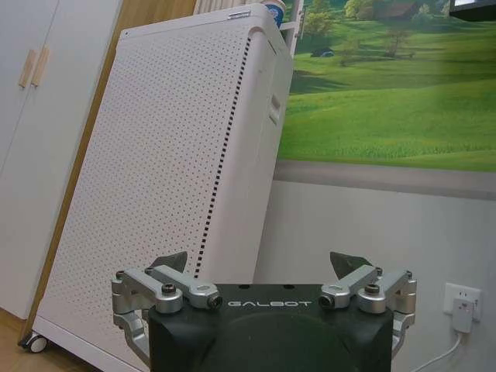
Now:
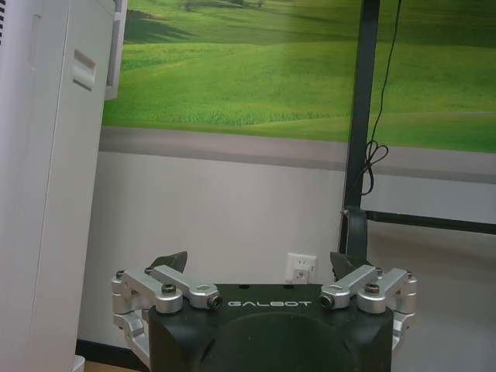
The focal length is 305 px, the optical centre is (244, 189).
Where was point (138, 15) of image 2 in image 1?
[300, 73]
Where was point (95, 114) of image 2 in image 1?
[276, 143]
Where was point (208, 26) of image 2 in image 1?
[361, 77]
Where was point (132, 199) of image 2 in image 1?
[286, 220]
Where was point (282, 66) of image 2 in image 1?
[435, 105]
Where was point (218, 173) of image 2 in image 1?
[369, 201]
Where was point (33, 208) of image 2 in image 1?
[240, 207]
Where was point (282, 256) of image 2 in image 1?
[439, 285]
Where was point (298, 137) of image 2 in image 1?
[455, 168]
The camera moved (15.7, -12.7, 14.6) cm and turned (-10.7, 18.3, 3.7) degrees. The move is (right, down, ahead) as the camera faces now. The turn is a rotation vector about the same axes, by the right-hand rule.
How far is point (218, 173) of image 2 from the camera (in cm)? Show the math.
In image 1: (369, 201)
Lens distortion: small
Without the rotation = (369, 201) rotated by (10.7, -18.3, -3.7) degrees = (265, 140)
Disparity in x = 265 − 218 = 47 px
Pixels from centre = 265 − 244 = 21 px
Depth = (focal length × move right − pixels from centre × move ahead) ÷ disparity = (305 × 15.7 − 21 × 14.6) ÷ 47 = (4788.5 − 306.6) ÷ 47 = 4481.9 ÷ 47 = 95.4 cm
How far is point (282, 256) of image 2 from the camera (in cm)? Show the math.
In image 1: (439, 285)
Lens distortion: small
Without the rotation = (439, 285) rotated by (10.7, -18.3, -3.7) degrees = (321, 209)
Disparity in y = 209 − 256 = -47 px
Pixels from centre = 209 − 189 = 20 px
Depth = (focal length × move down − pixels from centre × move ahead) ÷ disparity = (305 × (-12.7) − 20 × 14.6) ÷ (-47) = (-3873.5 − 292) ÷ (-47) = -4165.5 ÷ (-47) = 88.6 cm
